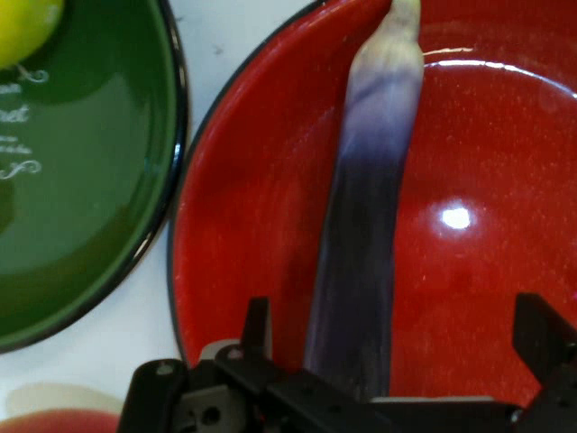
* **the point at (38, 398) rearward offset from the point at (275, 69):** 4.7 centimetres
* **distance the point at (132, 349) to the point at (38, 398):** 5.6 centimetres
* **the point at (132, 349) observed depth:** 27.3 centimetres
